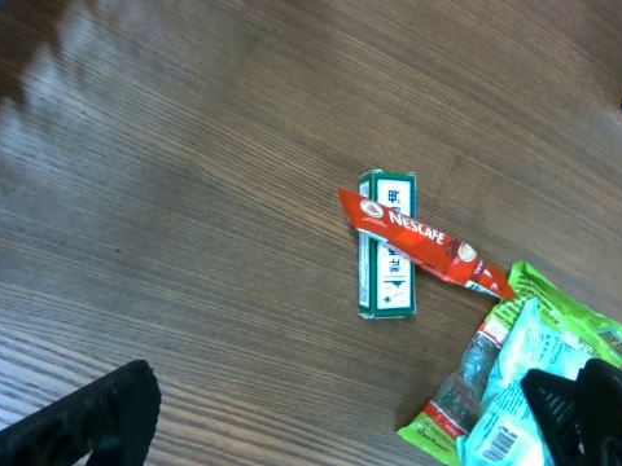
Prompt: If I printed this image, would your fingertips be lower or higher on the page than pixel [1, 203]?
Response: lower

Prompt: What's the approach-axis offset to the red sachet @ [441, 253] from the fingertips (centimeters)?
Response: 17.9 centimetres

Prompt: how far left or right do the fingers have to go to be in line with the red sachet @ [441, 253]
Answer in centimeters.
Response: right by 4.9 centimetres

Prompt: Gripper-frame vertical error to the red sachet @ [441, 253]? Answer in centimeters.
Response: down by 6.4 centimetres

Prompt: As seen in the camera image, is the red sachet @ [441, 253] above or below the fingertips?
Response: above

